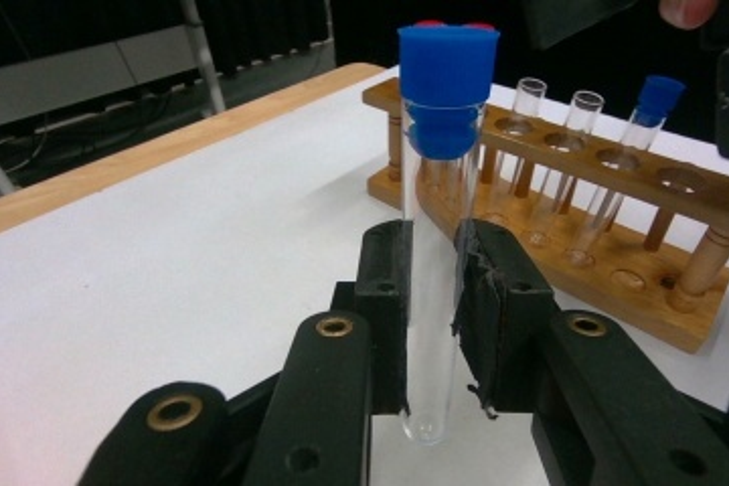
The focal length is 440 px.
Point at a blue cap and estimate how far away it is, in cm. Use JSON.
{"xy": [663, 90], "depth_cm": 19.7}
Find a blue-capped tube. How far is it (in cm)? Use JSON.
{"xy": [444, 51], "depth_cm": 5.8}
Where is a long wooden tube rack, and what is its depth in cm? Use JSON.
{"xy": [653, 284], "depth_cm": 25.5}
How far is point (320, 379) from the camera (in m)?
0.060
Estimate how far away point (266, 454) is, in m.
0.049
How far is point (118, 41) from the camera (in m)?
1.459
